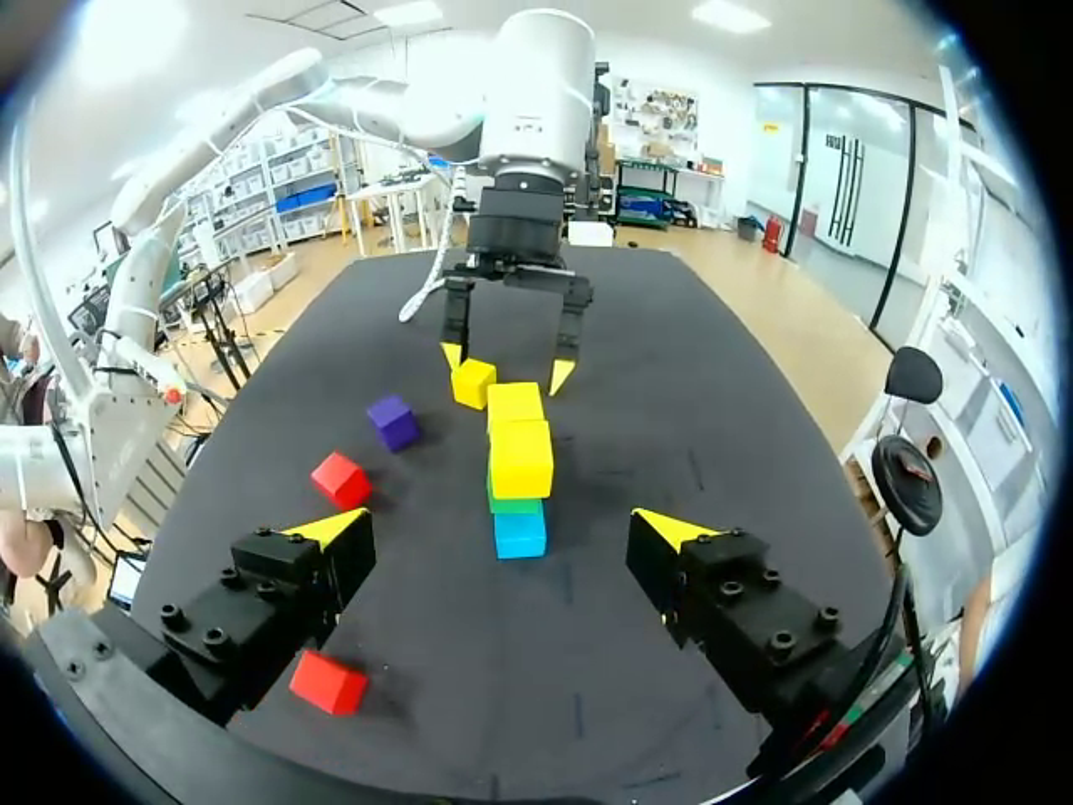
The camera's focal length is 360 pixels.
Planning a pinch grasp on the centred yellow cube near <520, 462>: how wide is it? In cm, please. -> Maybe 3.0 centimeters.
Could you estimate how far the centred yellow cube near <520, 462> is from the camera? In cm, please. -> Roughly 16.7 centimeters from the viewpoint.
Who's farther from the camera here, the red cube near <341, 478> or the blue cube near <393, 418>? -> The blue cube lies farther out.
